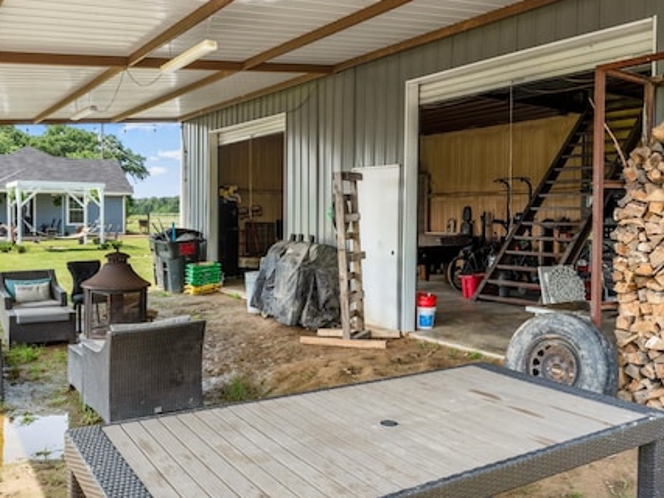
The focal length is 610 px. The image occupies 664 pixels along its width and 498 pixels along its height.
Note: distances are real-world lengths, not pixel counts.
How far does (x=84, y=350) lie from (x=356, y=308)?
345 centimetres

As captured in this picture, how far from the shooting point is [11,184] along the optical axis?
2127 centimetres

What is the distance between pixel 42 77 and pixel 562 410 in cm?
800

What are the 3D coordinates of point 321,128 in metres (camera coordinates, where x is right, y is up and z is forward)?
(-0.16, 1.75, 8.87)

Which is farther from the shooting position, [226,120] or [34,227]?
[34,227]

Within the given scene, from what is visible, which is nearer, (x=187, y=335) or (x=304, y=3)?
(x=187, y=335)

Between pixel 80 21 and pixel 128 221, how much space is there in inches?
1023

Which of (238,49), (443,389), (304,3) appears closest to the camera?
(443,389)

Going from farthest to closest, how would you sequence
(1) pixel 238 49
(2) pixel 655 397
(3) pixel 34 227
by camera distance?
1. (3) pixel 34 227
2. (1) pixel 238 49
3. (2) pixel 655 397

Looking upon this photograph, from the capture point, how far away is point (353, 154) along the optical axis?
824cm

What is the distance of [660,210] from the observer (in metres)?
4.14

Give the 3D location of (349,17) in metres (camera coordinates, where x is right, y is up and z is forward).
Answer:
(0.17, 2.31, 6.07)

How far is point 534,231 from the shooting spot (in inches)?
400

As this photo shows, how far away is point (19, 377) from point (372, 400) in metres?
4.46

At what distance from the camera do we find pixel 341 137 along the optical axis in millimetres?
8459

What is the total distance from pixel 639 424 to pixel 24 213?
25.7m

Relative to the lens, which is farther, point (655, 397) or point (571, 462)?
point (655, 397)

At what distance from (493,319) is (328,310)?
2.20m

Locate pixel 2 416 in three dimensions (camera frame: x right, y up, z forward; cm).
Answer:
(-252, -128, 482)

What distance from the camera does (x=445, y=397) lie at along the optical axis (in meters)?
2.67

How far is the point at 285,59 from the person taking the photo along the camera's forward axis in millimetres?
7921

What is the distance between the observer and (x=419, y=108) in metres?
7.40

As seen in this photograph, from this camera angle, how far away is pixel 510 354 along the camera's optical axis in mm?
4672
